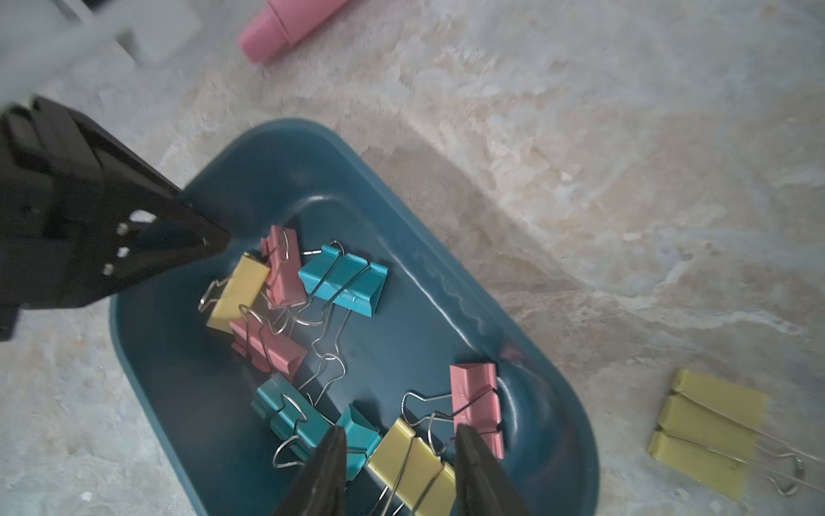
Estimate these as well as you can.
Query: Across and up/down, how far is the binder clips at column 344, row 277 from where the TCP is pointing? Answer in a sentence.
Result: Move 1.5 inches left and 0.0 inches up to align with the binder clips at column 344, row 277.
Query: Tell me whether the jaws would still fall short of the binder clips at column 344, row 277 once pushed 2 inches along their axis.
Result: yes
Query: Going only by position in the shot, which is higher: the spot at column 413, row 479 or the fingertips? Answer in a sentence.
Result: The fingertips are higher in the shot.
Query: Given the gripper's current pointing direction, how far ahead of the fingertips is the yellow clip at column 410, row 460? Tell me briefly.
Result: Around 1.8 inches forward.
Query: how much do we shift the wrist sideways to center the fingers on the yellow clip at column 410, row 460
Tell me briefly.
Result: Estimate: 0.2 inches right.
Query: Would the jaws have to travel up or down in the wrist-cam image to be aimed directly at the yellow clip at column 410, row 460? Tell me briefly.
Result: The gripper should go down.
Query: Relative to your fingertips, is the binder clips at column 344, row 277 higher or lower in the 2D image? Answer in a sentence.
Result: The binder clips at column 344, row 277 is higher in the 2D image.
